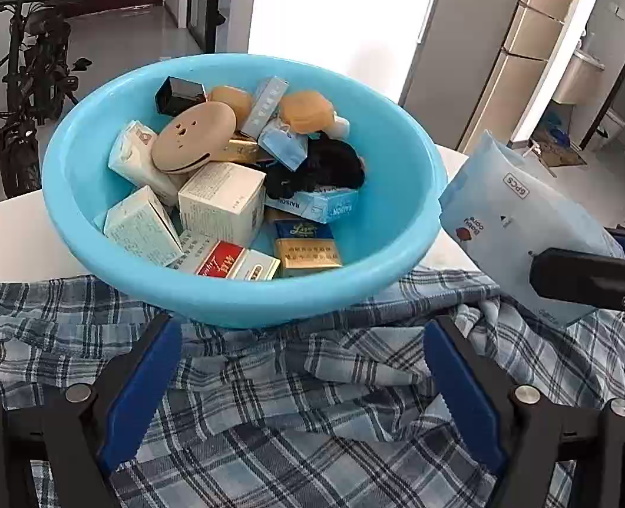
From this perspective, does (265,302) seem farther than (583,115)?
No

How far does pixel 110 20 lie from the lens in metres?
2.545

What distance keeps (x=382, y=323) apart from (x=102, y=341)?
219mm

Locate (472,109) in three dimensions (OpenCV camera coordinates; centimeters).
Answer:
(79.4, -69.2, 155.7)

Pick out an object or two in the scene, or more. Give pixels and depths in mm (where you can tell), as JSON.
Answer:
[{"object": "pack", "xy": [520, 224], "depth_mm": 112}, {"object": "blue plaid shirt", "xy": [274, 459], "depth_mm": 225}, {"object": "light-blue plastic basin", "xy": [381, 246]}, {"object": "bicycle", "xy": [32, 77], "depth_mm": 963}]

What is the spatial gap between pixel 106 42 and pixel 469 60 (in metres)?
2.681

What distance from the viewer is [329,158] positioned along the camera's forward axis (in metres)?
0.326

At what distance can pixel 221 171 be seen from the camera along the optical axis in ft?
0.987

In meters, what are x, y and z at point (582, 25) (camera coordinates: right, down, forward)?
(1.697, -1.344, 1.417)

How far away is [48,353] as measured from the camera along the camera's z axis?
21.3 centimetres

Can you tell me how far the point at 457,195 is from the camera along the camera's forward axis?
0.414 feet

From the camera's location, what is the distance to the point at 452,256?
1.240 feet

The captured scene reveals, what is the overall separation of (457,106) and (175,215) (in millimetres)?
1720

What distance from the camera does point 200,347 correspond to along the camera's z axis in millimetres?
255

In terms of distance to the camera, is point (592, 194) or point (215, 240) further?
point (592, 194)

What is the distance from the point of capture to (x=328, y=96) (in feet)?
1.140

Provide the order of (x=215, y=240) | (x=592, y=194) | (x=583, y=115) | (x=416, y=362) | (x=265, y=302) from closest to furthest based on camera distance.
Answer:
1. (x=265, y=302)
2. (x=416, y=362)
3. (x=215, y=240)
4. (x=592, y=194)
5. (x=583, y=115)

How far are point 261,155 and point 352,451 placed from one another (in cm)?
26.2
